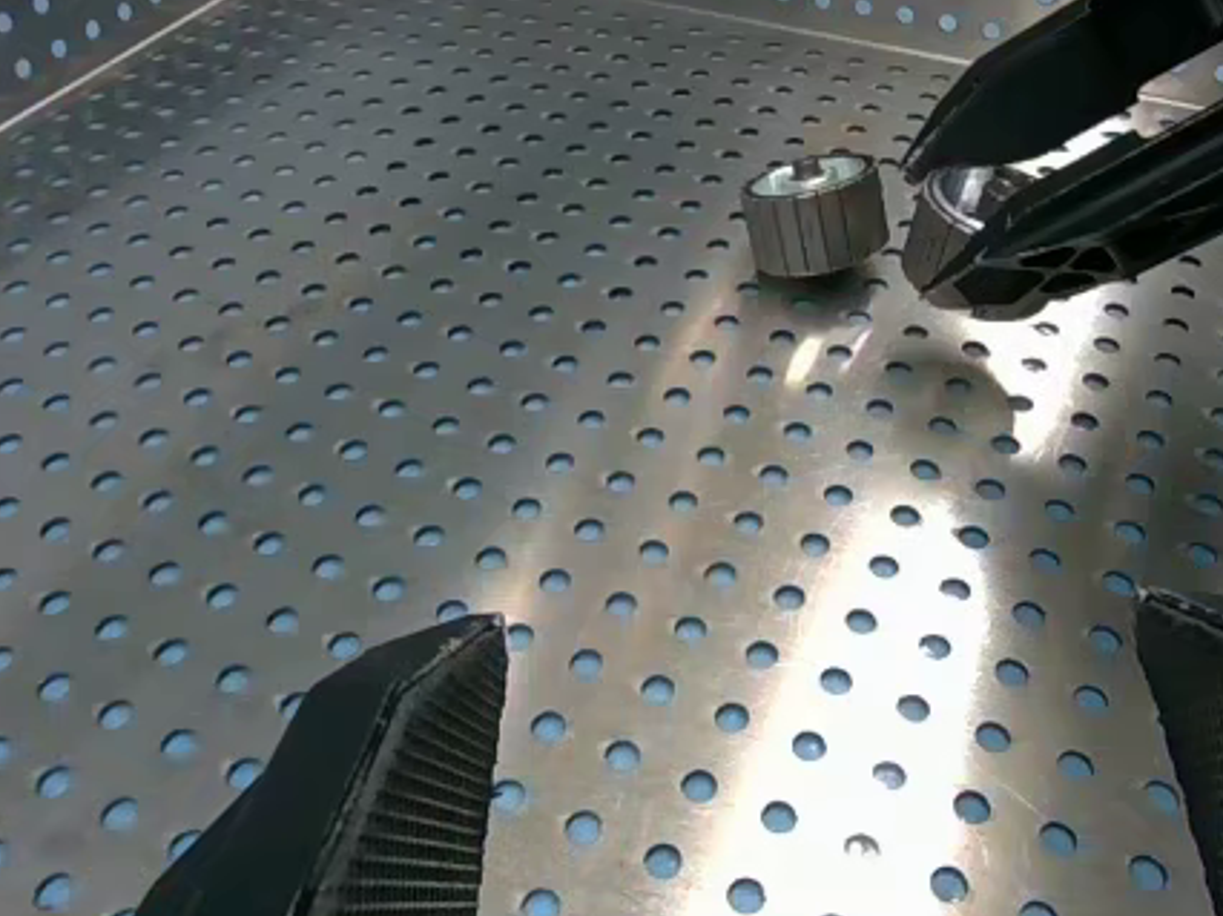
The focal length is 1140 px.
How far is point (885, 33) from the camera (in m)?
0.37
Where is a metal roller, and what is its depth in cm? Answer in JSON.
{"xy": [816, 205], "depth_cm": 26.6}
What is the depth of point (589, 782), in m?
0.19
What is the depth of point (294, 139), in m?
0.33
